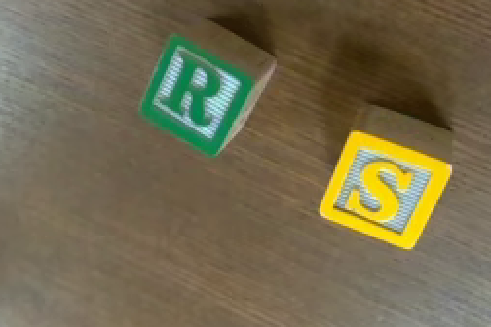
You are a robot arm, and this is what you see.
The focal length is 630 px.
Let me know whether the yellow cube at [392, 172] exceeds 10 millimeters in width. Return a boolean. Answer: true
